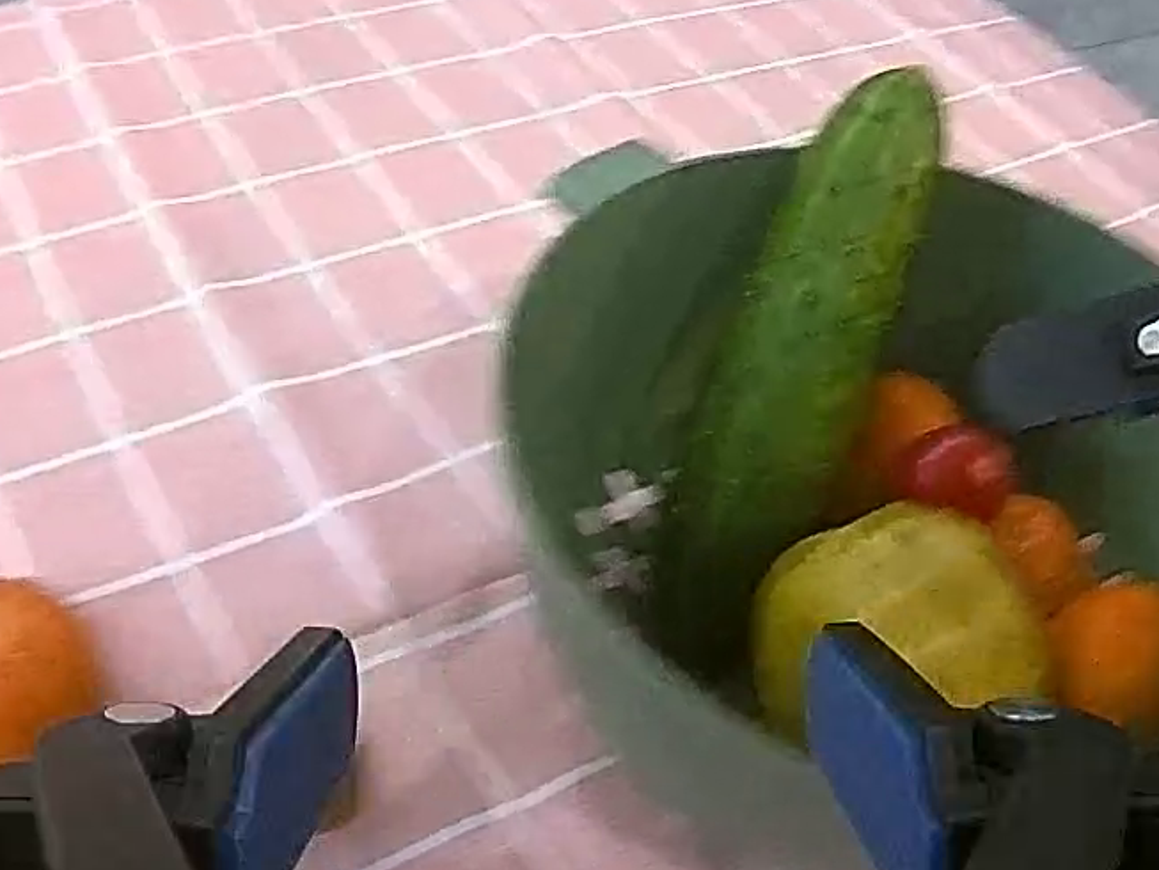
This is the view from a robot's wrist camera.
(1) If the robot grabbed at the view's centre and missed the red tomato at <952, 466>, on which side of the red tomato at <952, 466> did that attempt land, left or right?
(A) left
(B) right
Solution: (A)
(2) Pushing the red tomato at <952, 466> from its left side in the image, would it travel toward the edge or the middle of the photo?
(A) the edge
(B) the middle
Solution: (A)
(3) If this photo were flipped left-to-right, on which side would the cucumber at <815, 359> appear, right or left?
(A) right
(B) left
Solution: (B)
